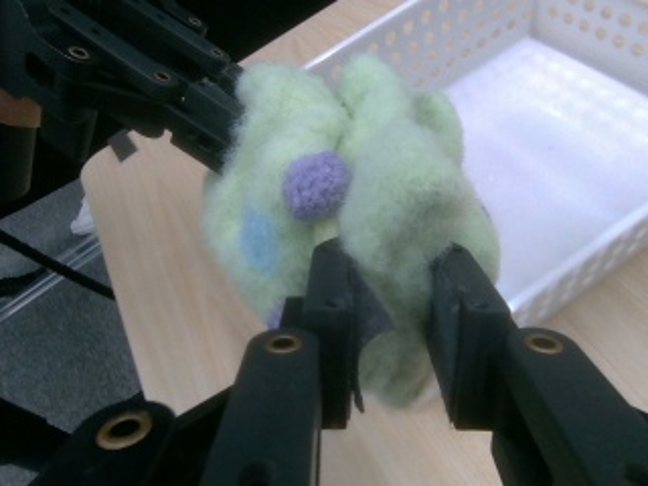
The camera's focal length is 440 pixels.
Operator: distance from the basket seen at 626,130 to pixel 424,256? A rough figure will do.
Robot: around 0.28 m
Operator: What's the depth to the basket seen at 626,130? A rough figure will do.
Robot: around 0.28 m
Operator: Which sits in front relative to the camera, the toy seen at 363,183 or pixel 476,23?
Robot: the toy seen at 363,183
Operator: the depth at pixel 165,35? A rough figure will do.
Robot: around 0.17 m
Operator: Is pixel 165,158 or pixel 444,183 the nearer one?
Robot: pixel 444,183
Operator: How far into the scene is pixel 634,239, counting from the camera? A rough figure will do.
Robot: around 0.21 m
